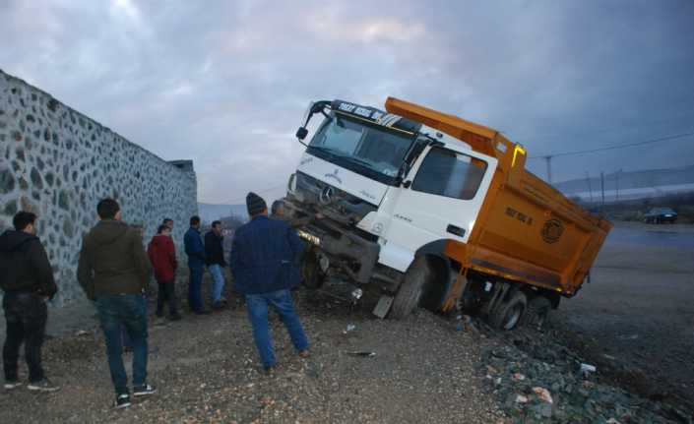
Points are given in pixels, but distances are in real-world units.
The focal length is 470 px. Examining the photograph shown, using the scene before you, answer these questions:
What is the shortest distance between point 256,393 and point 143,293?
1.28 meters

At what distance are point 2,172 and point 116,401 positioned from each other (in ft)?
10.6

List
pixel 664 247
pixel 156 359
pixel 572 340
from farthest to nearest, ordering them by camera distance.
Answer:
pixel 664 247 → pixel 572 340 → pixel 156 359

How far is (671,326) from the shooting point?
347 inches

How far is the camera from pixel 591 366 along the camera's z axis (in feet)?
22.1

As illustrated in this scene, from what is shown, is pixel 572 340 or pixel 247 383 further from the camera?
pixel 572 340

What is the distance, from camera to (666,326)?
8.84 meters

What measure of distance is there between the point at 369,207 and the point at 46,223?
4.26 meters

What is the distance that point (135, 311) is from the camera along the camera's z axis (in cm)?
382

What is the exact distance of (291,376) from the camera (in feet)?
14.1

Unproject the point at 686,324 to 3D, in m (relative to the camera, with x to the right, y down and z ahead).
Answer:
(6.37, 2.11, 8.84)

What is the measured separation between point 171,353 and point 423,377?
2781 millimetres

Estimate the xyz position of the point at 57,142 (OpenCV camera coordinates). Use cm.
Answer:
(-406, -98, 661)

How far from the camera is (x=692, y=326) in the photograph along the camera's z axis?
8.71 metres

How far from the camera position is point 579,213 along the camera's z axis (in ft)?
28.4

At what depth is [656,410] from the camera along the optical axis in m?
5.39

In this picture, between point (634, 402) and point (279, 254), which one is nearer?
point (279, 254)

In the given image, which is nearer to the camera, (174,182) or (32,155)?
(32,155)

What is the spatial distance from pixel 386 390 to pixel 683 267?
16.5 metres

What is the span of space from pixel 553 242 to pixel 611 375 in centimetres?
236

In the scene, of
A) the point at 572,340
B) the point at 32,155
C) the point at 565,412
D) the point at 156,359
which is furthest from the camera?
the point at 572,340

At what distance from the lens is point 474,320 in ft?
25.9

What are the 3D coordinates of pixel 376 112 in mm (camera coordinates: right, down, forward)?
(397, -1336, 6332)
